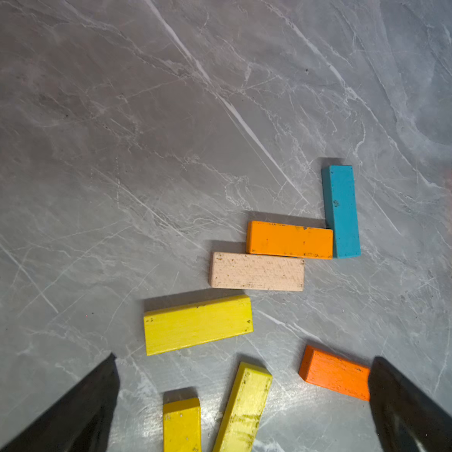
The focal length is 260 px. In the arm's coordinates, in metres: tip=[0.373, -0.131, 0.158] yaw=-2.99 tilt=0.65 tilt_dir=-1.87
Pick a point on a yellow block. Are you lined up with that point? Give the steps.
Yellow block: pixel (247, 400)
Spot straight below the gripper: (199, 308)
Gap right in the image ~ 0.042 m
Gap up in the image ~ -0.074 m
Image right, in the arm's axes = (cos(yaw), sin(yaw)) = (cos(-2.99), sin(-2.99)) = (-0.989, -0.151)
Image up, in the arm's axes = (-sin(yaw), cos(yaw)) = (0.151, -0.989)
Move = gap right * image right + gap up * image up = 0.042 * (-0.989, -0.151) + (-0.074) * (0.151, -0.989) = (-0.053, 0.067) m
New position = tip + move = (0.373, -0.131) + (-0.053, 0.067) = (0.320, -0.064) m
Length of the move = sqrt((-0.053)**2 + 0.067**2) = 0.085 m
Lined up (within 0.02 m)? 0.085 >= 0.02, so no
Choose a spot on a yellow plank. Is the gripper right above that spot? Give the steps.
Yellow plank: pixel (181, 413)
Spot straight below the gripper: (199, 308)
Gap right in the image ~ -0.012 m
Gap up in the image ~ -0.075 m
Image right, in the arm's axes = (cos(yaw), sin(yaw)) = (cos(-2.99), sin(-2.99)) = (-0.989, -0.151)
Image up, in the arm's axes = (-sin(yaw), cos(yaw)) = (0.151, -0.989)
Move = gap right * image right + gap up * image up = -0.012 * (-0.989, -0.151) + (-0.075) * (0.151, -0.989) = (0.001, 0.076) m
New position = tip + move = (0.373, -0.131) + (0.001, 0.076) = (0.374, -0.055) m
Length of the move = sqrt(0.001**2 + 0.076**2) = 0.076 m
Lined up (within 0.02 m)? 0.076 >= 0.02, so no
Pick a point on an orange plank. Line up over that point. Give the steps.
Orange plank: pixel (327, 371)
Spot straight below the gripper: (199, 308)
Gap right in the image ~ 0.122 m
Gap up in the image ~ -0.062 m
Image right, in the arm's axes = (cos(yaw), sin(yaw)) = (cos(-2.99), sin(-2.99)) = (-0.989, -0.151)
Image up, in the arm's axes = (-sin(yaw), cos(yaw)) = (0.151, -0.989)
Move = gap right * image right + gap up * image up = 0.122 * (-0.989, -0.151) + (-0.062) * (0.151, -0.989) = (-0.130, 0.043) m
New position = tip + move = (0.373, -0.131) + (-0.130, 0.043) = (0.243, -0.088) m
Length of the move = sqrt((-0.130)**2 + 0.043**2) = 0.137 m
Lined up to begin with (within 0.02 m)? 0.137 >= 0.02, so no
